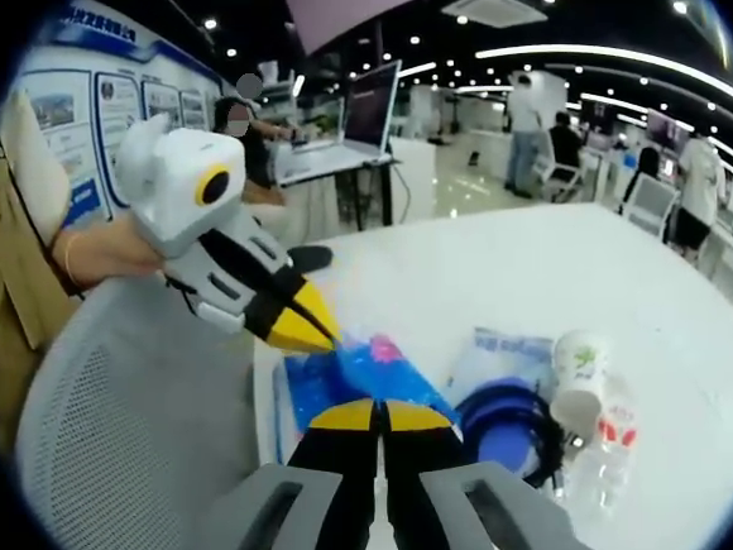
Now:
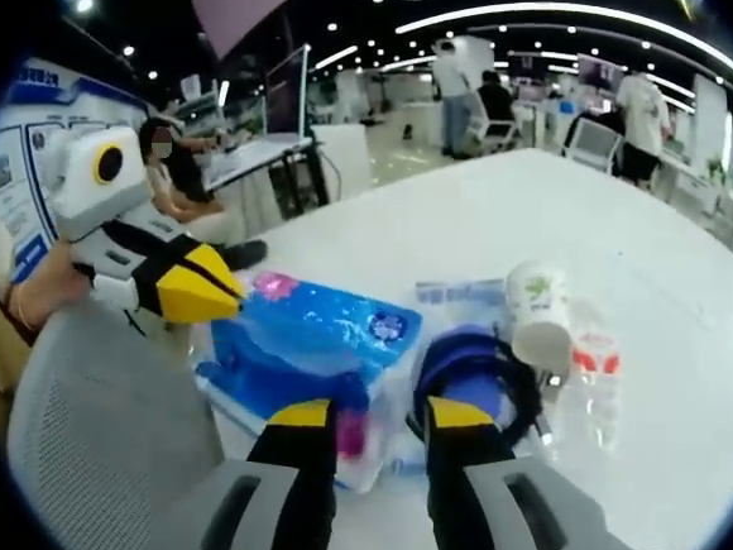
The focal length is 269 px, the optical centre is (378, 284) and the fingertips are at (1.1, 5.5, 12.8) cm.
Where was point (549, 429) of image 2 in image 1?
[562, 484]
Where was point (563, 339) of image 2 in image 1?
[595, 408]
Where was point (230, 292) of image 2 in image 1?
[328, 335]
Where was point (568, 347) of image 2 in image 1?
[597, 415]
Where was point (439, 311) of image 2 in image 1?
[492, 359]
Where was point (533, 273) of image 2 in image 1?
[583, 343]
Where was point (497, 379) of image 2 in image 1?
[530, 432]
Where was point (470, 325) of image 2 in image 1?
[517, 378]
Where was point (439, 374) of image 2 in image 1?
[483, 418]
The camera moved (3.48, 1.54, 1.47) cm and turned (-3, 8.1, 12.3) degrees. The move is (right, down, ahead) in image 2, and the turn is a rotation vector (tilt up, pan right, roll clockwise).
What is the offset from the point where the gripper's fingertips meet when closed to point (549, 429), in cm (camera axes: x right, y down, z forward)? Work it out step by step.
In image 1: (562, 484)
Lens distortion: too large to triangulate
Depth ≈ 15.0 cm
Right of the camera ≈ 12.8 cm
Down from the camera ≈ 10.9 cm
From the fingertips = (right, down, depth) - fingertips = (12.8, 10.9, 15.0) - (1.1, 5.5, 12.8) = (11.7, 5.4, 2.2) cm
Between the fingers? no
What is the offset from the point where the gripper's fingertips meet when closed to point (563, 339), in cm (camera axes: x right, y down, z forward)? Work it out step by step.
In image 1: (595, 408)
Lens distortion: too large to triangulate
Depth ≈ 17.1 cm
Right of the camera ≈ 14.4 cm
Down from the camera ≈ 4.3 cm
From the fingertips = (right, down, depth) - fingertips = (14.4, 4.3, 17.1) - (1.1, 5.5, 12.8) = (13.3, -1.2, 4.3) cm
Between the fingers? no
